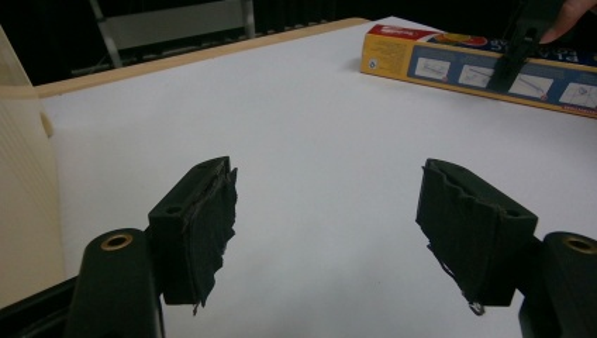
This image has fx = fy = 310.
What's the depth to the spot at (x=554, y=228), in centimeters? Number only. 22.3
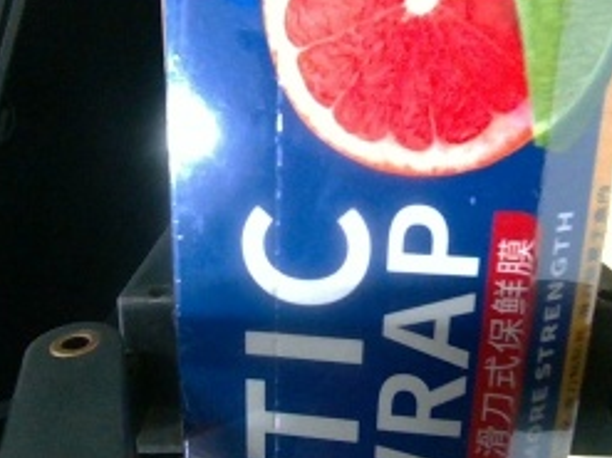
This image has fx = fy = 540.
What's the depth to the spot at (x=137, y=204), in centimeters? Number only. 89.3
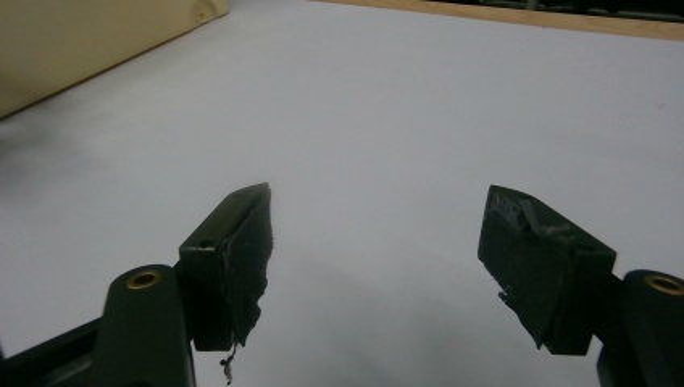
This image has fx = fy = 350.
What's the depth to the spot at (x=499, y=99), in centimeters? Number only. 29.5
